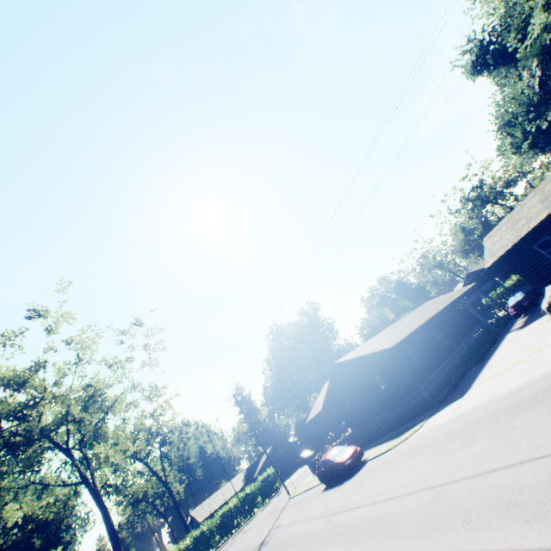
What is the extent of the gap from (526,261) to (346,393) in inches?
726

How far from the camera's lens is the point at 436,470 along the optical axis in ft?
32.7

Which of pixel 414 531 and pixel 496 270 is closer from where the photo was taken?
pixel 414 531

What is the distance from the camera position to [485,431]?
9.84 m

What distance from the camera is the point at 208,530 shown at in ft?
117

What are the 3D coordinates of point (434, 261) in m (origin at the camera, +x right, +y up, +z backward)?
(41.12, 3.68, -71.31)

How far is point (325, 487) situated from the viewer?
2055 cm

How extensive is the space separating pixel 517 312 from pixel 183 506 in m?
91.3

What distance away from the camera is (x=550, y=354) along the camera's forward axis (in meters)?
11.6

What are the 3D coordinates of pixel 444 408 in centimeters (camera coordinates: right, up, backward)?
(975, -767, -1588)

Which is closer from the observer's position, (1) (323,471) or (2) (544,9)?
(1) (323,471)

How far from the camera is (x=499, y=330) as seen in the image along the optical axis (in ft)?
83.5

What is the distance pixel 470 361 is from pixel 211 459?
251 feet

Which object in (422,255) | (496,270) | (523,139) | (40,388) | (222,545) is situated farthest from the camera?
(422,255)

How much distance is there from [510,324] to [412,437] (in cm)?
1636

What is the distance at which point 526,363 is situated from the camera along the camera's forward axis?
41.7 feet

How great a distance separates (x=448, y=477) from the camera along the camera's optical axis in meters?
8.95

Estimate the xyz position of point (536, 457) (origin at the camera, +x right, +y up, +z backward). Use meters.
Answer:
(6.41, -4.46, -6.75)

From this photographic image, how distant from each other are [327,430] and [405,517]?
46.2m

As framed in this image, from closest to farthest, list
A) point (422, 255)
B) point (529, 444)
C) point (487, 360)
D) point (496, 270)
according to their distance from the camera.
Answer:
point (529, 444), point (487, 360), point (496, 270), point (422, 255)

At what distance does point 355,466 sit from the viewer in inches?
727

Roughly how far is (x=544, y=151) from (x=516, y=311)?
25946mm

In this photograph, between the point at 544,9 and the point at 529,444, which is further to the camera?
the point at 544,9
